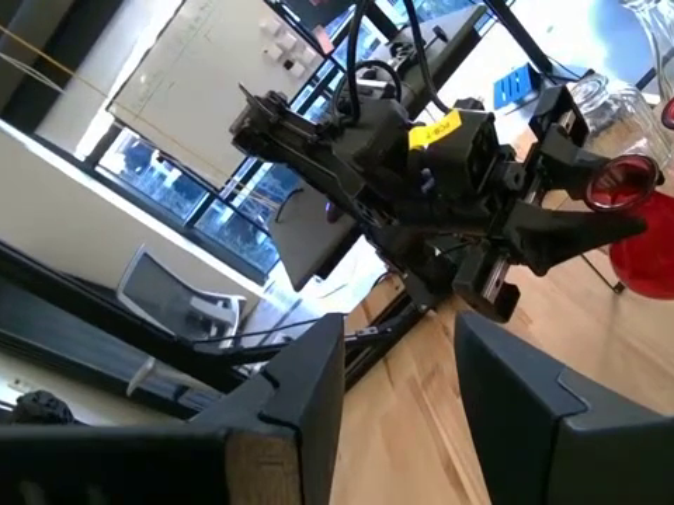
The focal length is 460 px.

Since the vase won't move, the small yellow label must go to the right in the image to meet it.
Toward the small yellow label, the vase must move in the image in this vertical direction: up.
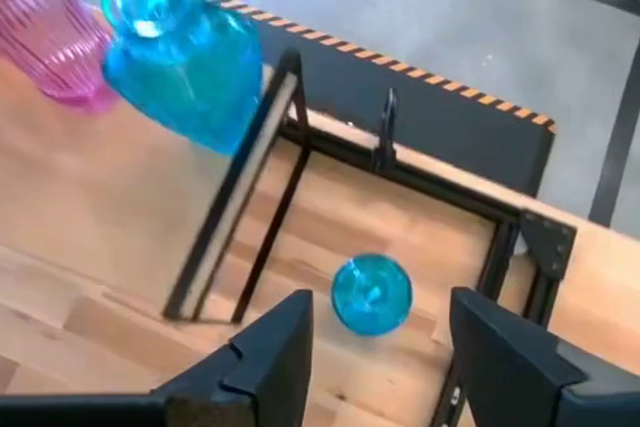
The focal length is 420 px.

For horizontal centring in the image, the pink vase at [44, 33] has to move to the right.
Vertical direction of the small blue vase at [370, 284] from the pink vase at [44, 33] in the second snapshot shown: down
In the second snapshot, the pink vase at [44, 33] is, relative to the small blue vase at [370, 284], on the left.
